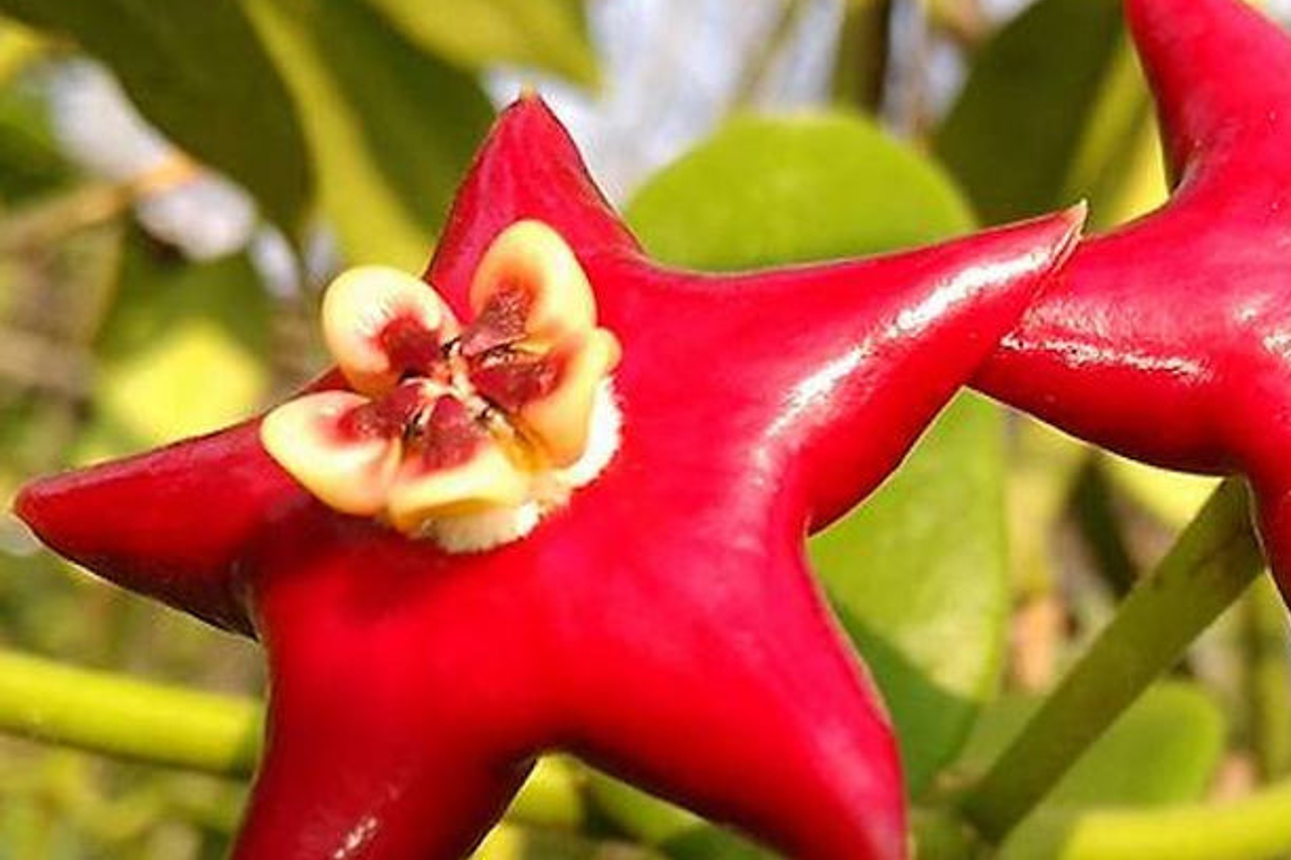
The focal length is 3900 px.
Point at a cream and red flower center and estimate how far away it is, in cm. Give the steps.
Pixel: (460, 397)
Endpoints: (296, 477), (604, 329)
Size in pixels = √((604 - 296)² + (477 - 329)²) = 342 px
True size ≈ 1.1 cm
Depth = focal length × true size / size in pixels = 3900 × 1.1 / 342 = 12.5 cm
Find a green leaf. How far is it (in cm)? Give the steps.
Pixel: (946, 481)
Endpoints: (768, 121), (971, 721)
Size in pixels = √((971 - 768)² + (721 - 121)²) = 633 px
True size ≈ 2.8 cm
Depth = focal length × true size / size in pixels = 3900 × 2.8 / 633 = 17.3 cm
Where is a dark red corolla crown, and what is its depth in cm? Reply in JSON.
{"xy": [574, 597], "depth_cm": 12.4}
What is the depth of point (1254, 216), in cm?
13.2
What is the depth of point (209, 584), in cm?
13.0
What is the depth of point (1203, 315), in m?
0.128
